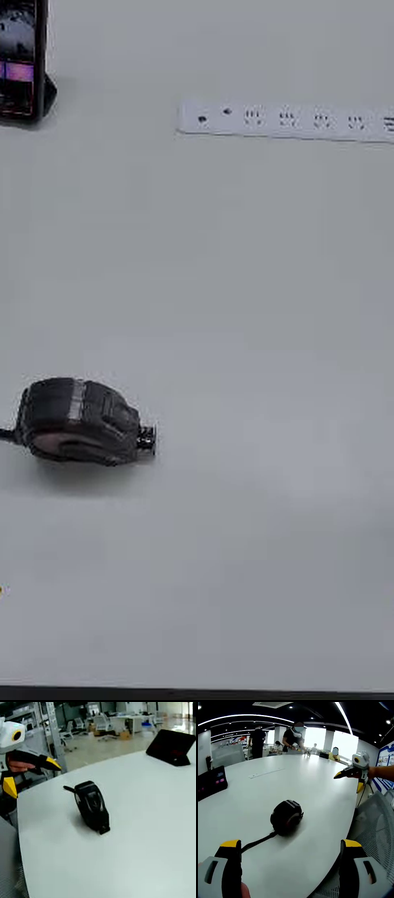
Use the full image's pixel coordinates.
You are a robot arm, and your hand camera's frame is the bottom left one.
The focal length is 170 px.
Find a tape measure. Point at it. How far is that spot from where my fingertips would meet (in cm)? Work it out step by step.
Where the fingertips would meet: pixel (126, 895), depth ≈ 12.5 cm
Tape measure: pixel (91, 806), depth ≈ 32.1 cm
Ahead = object depth - fingertip depth = 32.1 - 12.5 = 19.6 cm
Right of the fingertips ≈ -6.2 cm
Down from the fingertips ≈ -8.4 cm
Distance = √(ahead² + right² + down²) = √(19.6² + (-6.2)² + (-8.4)²) = 22.2 cm
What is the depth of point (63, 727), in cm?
491.1
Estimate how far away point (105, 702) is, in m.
4.963
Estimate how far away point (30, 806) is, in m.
0.465
